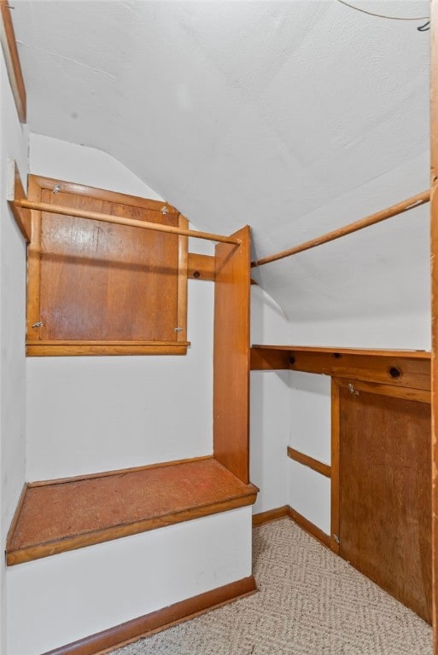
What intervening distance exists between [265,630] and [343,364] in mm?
1344

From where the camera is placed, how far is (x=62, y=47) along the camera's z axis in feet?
3.96

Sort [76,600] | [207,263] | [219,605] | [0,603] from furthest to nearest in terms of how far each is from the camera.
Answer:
1. [207,263]
2. [219,605]
3. [76,600]
4. [0,603]

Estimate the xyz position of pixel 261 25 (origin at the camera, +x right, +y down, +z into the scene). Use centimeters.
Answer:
(13, -95, 98)

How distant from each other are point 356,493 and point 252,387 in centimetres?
87

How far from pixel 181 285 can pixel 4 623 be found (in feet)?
5.48

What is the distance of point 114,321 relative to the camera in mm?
1813

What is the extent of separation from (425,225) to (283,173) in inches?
23.9

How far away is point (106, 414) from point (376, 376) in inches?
59.2

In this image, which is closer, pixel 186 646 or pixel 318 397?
pixel 186 646

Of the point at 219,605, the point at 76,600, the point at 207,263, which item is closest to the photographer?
the point at 76,600

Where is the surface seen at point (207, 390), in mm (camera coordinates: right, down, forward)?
(-79, 414, 2057)

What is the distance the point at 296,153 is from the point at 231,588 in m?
2.05

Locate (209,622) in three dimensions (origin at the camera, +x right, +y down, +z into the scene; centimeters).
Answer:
(-4, 135, 143)

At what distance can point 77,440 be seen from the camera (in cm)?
170

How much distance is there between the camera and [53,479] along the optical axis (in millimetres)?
1640

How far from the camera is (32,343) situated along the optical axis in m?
1.60

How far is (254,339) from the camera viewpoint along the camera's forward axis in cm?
222

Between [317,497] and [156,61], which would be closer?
[156,61]

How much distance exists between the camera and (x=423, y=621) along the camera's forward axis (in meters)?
1.43

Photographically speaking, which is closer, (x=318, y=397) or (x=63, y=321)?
(x=63, y=321)

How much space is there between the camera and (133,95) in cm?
136

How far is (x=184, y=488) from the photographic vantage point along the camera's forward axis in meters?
1.63
